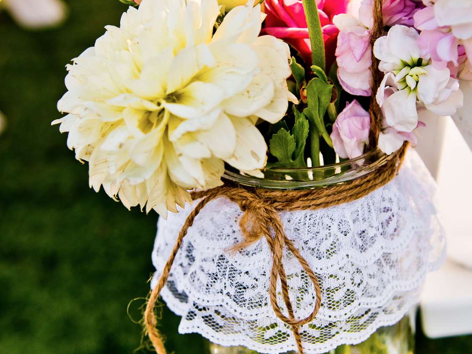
**Question:** Roughly how long would you say the white lace trim is?
**Answer:** Approximately 0.104 m

**Question:** what's the real distance the white lace trim at [337, 251] to the hanging mason jar at [341, 329]
**Answer:** Approximately 0.033 m

**Question:** What's the camera depth reading for the hanging mason jar at [341, 329]?
**Answer:** Approximately 0.335 m

**Question:** Give me the range from the camera to the white lace trim.
**Answer:** Approximately 0.321 m

